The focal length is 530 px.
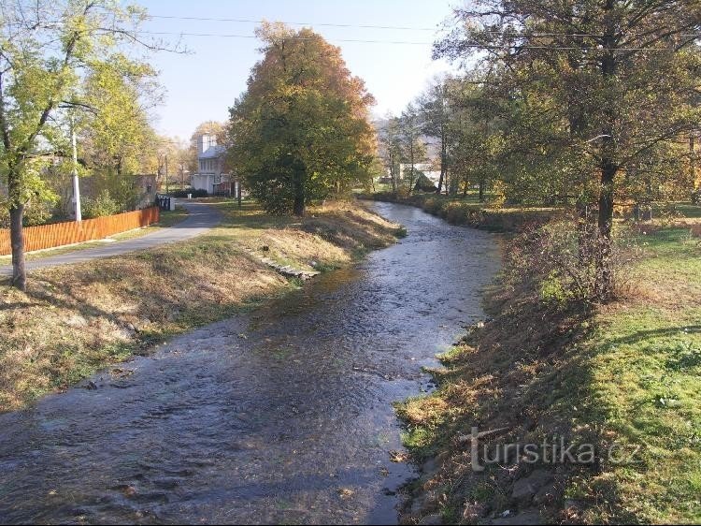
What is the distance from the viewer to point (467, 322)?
58.8 feet

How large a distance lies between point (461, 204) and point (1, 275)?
41.8m

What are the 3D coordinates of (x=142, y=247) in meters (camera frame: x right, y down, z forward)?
(-9.62, -0.71, 24.72)

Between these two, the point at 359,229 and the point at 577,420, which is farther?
the point at 359,229

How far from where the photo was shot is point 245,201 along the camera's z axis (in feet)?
200

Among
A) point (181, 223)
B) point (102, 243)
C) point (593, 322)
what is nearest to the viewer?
point (593, 322)

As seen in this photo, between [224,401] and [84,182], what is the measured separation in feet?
122

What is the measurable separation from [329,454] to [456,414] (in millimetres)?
2833

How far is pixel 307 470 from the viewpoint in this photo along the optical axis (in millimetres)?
8891

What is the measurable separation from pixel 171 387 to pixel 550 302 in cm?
993

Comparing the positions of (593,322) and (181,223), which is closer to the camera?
(593,322)

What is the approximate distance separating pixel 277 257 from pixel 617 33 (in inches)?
699

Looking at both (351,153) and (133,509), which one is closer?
(133,509)

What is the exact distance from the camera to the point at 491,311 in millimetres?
18734

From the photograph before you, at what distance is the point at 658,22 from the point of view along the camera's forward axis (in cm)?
1396

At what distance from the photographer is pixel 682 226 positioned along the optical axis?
25.1 m

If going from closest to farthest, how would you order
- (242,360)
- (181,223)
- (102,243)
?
(242,360) < (102,243) < (181,223)

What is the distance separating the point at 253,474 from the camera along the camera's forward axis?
28.9 ft

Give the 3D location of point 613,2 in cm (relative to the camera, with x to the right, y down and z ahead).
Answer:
(694, -687, 1410)

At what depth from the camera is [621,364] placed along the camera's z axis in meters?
9.38

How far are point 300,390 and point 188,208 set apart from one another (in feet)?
148

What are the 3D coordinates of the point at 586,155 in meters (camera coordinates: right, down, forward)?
(6.15, -2.79, 13.92)

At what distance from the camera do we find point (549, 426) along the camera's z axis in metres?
8.21
